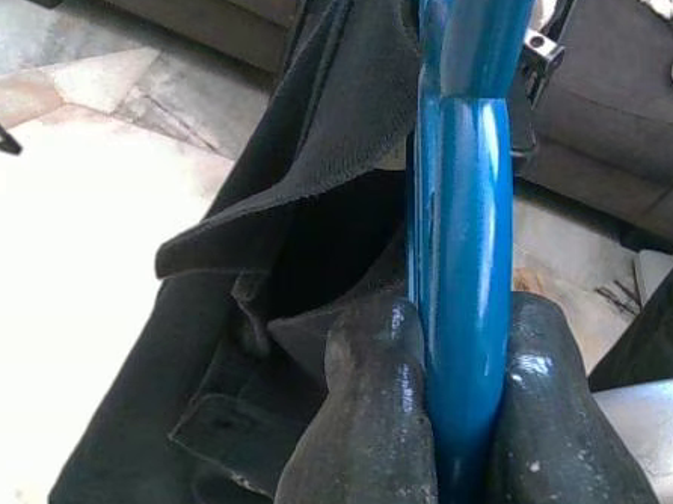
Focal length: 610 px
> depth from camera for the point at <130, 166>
45.0 inches
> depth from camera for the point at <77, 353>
34.6 inches
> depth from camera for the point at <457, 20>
2.6 inches
